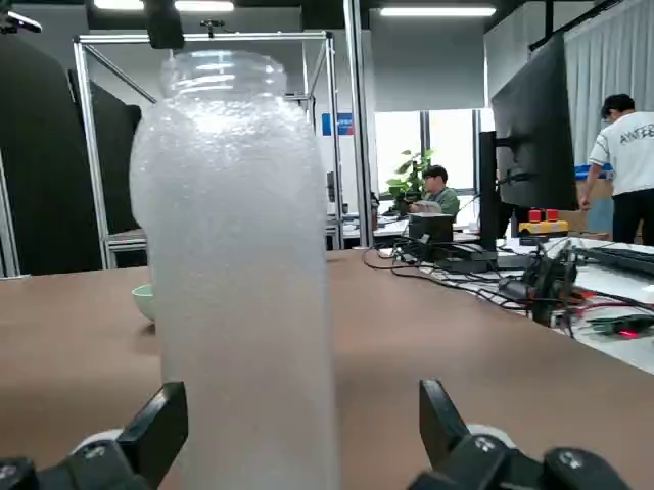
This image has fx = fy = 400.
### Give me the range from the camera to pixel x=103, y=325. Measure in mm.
659 mm from the camera.

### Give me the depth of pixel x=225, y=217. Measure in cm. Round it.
The camera is 15 cm from pixel x=225, y=217.

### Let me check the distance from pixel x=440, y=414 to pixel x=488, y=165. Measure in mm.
Around 944 mm, point to point.

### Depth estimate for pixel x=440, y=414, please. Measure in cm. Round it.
Depth: 11 cm.

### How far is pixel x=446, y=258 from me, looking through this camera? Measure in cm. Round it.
The depth is 97 cm.

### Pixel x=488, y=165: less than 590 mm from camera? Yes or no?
no

